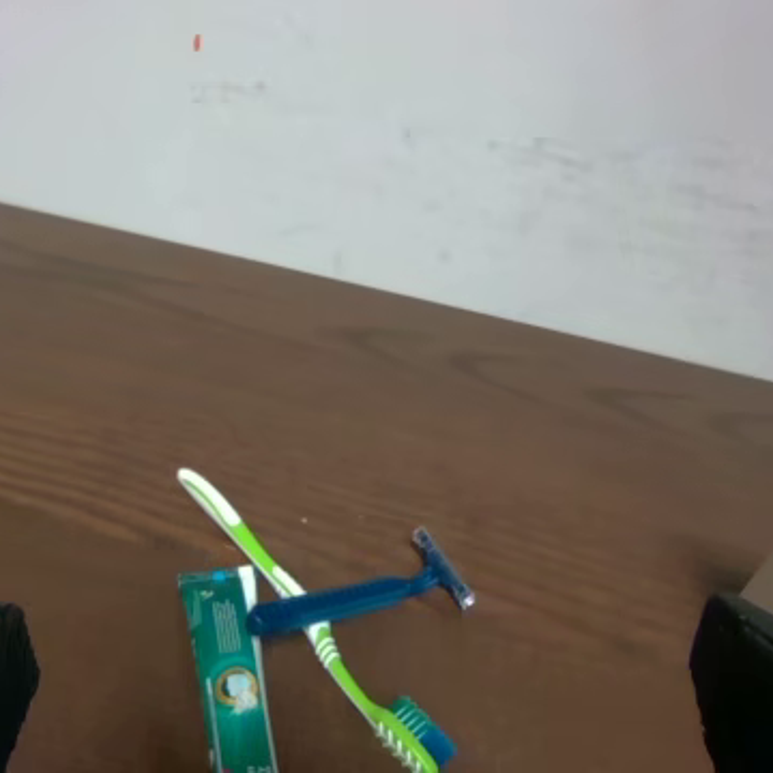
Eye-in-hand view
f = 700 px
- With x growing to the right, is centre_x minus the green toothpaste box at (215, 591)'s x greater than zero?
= yes
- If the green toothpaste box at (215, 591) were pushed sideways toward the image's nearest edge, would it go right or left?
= left
